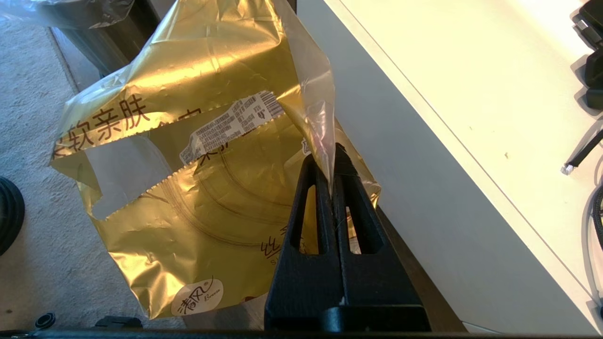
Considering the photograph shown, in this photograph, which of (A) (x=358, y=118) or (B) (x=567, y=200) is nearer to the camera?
(B) (x=567, y=200)

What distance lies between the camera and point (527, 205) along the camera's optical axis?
33.0 cm

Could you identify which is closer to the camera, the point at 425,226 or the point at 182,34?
the point at 182,34

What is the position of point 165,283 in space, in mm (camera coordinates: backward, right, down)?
(-142, -65, 52)

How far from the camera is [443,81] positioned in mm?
384

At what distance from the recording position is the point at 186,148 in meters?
0.129

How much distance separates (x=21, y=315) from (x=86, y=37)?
594mm

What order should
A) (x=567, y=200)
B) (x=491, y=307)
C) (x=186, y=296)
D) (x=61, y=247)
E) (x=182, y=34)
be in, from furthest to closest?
(x=61, y=247) → (x=491, y=307) → (x=567, y=200) → (x=186, y=296) → (x=182, y=34)

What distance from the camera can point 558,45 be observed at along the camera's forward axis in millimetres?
409

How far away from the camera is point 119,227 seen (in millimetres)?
137

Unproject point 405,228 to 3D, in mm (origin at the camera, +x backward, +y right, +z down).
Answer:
(-582, 195, 108)

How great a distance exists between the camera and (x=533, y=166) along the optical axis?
34.7 cm

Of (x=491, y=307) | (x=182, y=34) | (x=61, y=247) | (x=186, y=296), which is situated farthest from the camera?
(x=61, y=247)

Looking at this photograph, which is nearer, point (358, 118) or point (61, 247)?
point (358, 118)

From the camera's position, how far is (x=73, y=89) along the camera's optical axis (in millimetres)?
798

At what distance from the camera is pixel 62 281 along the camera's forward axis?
659mm

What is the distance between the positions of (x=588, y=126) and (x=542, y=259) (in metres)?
0.188

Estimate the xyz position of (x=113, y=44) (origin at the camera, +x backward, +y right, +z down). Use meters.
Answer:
(-0.635, -0.401, -0.270)

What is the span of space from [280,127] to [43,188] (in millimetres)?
849

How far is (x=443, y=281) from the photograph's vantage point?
1.833ft

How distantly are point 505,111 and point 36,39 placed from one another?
1.140m

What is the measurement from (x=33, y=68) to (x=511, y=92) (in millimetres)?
1097

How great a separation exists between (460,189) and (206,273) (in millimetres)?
327
